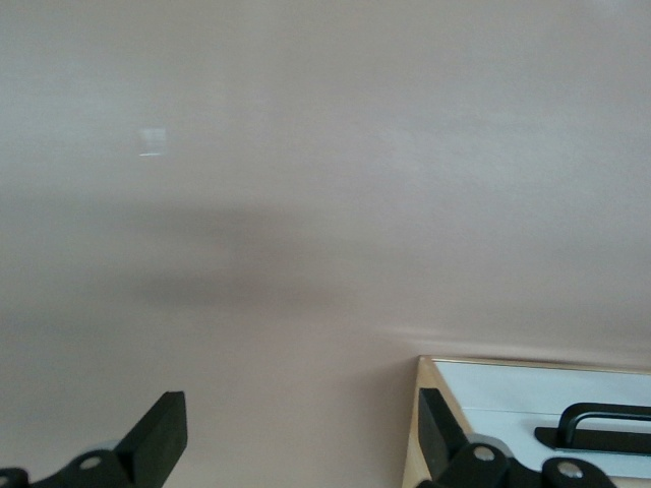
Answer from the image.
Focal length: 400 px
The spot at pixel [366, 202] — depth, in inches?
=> 17.4 in
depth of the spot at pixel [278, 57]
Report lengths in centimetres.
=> 41.0 cm
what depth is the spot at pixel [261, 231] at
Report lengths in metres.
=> 0.445 m
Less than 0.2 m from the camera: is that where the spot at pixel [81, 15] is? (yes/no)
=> no
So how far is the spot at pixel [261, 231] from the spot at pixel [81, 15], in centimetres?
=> 28.4 cm
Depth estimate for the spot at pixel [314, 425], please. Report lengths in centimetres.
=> 49.5 cm
